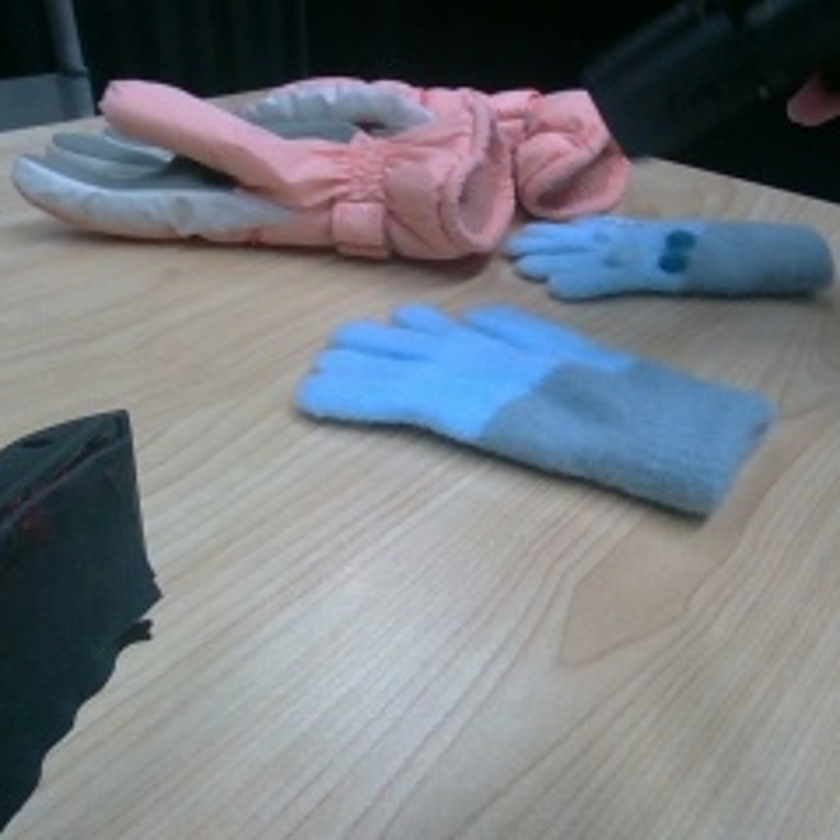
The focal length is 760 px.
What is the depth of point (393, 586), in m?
0.174
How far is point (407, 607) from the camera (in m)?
0.170
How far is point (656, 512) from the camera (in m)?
0.200
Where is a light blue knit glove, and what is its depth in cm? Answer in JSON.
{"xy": [600, 253], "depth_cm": 32.5}
